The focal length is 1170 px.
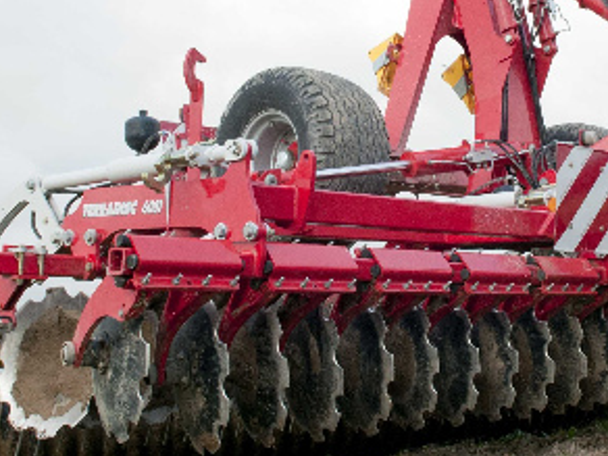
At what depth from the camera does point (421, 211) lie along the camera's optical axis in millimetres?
5918

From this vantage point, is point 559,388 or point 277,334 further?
point 559,388

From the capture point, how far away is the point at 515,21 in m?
7.86

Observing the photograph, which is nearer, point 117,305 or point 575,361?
point 117,305

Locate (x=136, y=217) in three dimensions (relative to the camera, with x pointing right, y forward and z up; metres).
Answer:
(-0.83, 6.09, 0.06)

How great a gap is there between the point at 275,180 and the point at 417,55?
2.93m

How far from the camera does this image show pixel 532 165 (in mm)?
7390

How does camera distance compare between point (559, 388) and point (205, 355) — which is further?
point (559, 388)

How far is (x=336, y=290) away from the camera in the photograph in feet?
16.6

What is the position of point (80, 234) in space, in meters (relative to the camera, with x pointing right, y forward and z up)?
(-1.11, 6.11, -0.03)

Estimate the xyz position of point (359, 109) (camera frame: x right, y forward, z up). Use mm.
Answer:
(327, 6943, 704)

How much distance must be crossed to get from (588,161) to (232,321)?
2409 mm

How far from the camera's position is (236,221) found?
5264mm

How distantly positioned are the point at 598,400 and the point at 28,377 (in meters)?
2.96

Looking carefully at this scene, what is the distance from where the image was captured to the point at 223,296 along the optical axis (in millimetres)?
5005

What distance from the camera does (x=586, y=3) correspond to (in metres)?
7.51

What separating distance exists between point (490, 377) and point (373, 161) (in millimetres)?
1746

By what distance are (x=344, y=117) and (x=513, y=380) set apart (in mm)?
1894

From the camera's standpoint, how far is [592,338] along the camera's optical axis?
245 inches

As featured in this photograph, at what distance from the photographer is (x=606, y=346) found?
625 cm

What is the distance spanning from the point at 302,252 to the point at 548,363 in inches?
63.4
